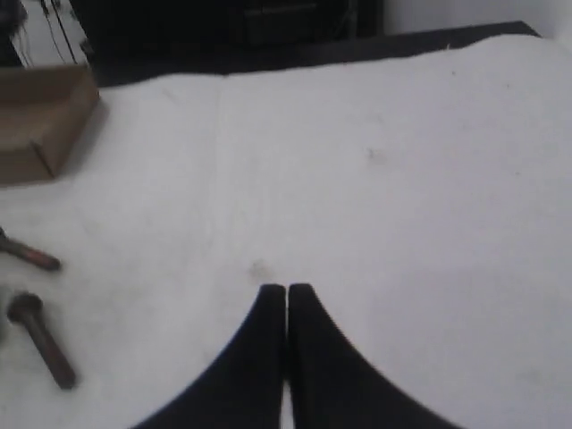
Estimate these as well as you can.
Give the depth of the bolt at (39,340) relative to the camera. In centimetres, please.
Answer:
27 cm
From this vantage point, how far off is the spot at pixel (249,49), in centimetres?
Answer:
56 cm
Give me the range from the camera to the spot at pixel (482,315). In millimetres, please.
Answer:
255 mm
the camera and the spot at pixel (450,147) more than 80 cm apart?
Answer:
no
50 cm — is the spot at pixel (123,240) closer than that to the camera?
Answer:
yes
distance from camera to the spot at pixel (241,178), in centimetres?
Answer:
37 cm
